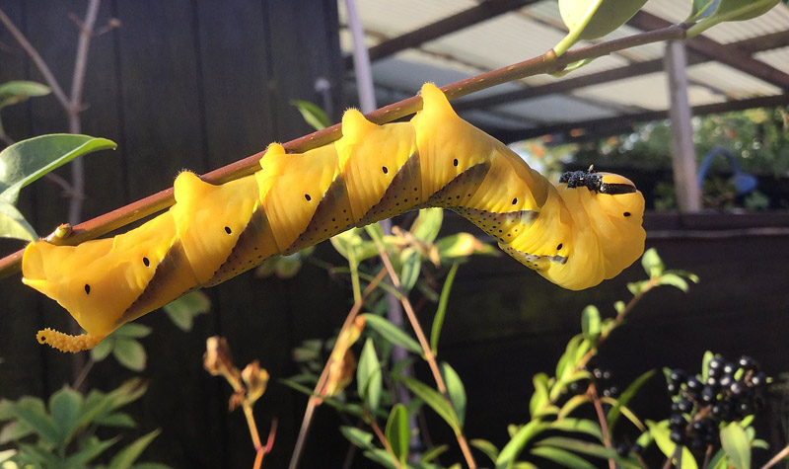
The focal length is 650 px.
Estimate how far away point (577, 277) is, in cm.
25.0
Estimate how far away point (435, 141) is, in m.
0.236
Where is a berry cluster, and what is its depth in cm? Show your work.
Pixel: (713, 399)
Edges: (670, 428), (758, 368)
Apparent span = sqrt((758 - 670)**2 + (428 - 368)**2) = 107 px
Physical span ~ 5.0 cm
Depth = focal length * physical span / apparent span = 650 * 5.0 / 107 = 30.4 cm
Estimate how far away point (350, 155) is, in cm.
23.4
